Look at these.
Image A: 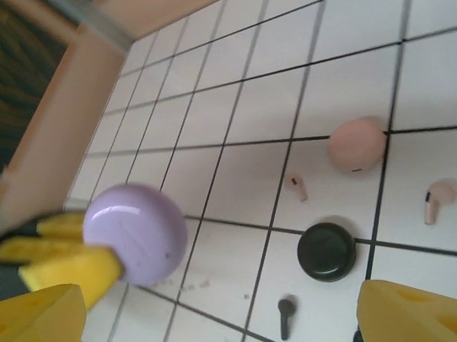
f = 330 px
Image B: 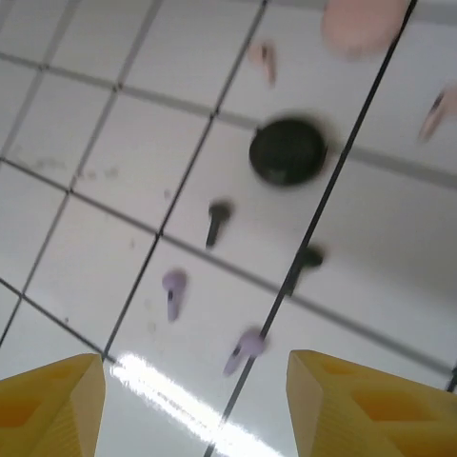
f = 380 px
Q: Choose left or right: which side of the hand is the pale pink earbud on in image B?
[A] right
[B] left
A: A
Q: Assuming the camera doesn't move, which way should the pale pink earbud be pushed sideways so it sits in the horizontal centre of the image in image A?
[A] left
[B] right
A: A
